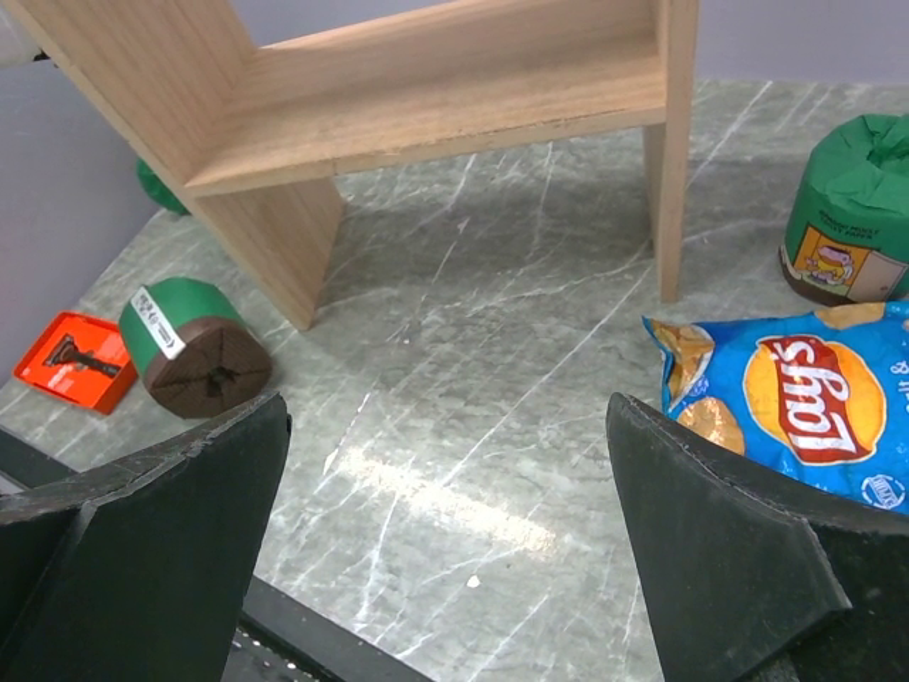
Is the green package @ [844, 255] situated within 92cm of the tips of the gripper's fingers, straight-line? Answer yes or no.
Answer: yes
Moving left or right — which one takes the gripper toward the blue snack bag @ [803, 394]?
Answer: right
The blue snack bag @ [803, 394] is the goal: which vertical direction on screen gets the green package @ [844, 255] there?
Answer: down
